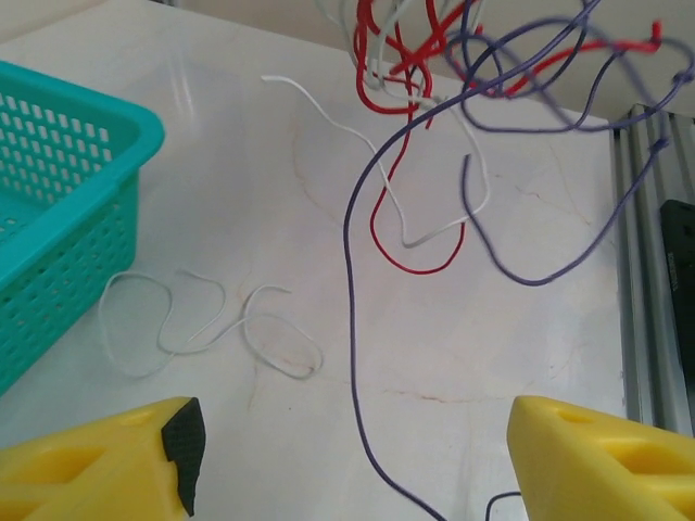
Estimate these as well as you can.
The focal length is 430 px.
Where in the image can you see the table?
Answer: x=521, y=359
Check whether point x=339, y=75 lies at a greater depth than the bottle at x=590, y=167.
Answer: not in view
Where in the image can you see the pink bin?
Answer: not in frame
